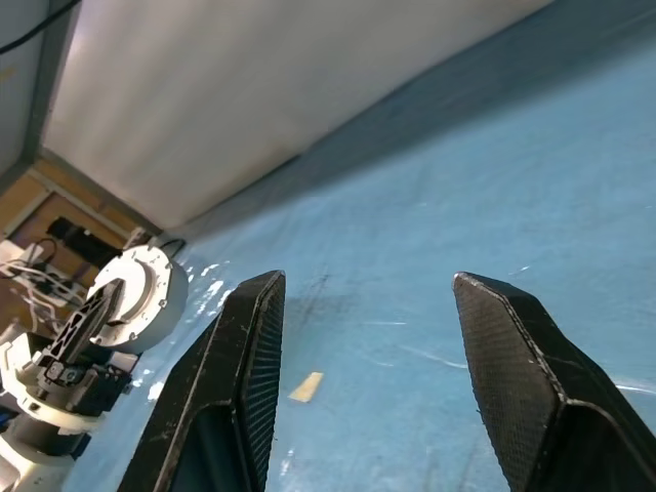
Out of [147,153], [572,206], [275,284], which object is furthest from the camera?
[147,153]

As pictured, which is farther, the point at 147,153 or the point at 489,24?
the point at 147,153

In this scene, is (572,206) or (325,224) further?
(325,224)

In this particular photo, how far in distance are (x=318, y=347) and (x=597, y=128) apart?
0.27 m

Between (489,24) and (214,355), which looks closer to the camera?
(214,355)

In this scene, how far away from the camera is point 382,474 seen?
22.7 centimetres

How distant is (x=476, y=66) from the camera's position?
0.47 meters

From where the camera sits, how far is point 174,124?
791 millimetres

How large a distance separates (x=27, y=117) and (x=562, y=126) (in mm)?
944

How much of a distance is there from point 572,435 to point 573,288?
0.18 metres

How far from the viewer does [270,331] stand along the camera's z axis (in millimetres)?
81

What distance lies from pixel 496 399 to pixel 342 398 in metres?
0.22

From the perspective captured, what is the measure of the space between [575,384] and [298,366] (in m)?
0.30

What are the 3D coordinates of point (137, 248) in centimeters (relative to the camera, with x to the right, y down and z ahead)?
(-14.1, 0.0, 30.5)

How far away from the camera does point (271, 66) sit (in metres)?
0.61

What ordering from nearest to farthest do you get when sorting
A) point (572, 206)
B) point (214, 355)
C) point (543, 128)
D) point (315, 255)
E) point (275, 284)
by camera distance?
point (214, 355) → point (275, 284) → point (572, 206) → point (543, 128) → point (315, 255)

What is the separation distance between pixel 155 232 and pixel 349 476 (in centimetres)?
112.4

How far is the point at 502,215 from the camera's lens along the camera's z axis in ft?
0.96

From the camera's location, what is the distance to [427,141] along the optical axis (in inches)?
17.31

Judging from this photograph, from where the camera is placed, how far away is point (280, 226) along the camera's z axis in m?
0.60

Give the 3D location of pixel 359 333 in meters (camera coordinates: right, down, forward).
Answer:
(0.028, 0.067, 0.321)

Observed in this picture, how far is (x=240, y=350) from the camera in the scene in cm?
6.8

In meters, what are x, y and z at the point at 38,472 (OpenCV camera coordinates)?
(-0.180, 0.141, 0.254)
